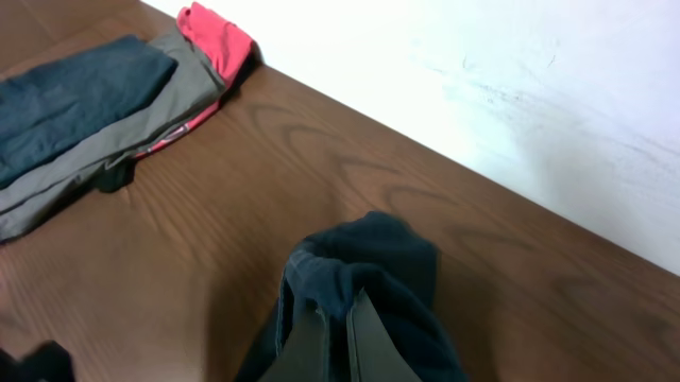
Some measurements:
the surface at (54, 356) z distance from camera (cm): 22.4
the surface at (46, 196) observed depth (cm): 49.1
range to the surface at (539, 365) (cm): 37.0
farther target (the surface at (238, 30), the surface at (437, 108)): surface at (238, 30)
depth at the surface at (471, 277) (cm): 42.6
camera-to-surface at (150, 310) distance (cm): 42.7
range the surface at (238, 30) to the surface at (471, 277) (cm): 56.8
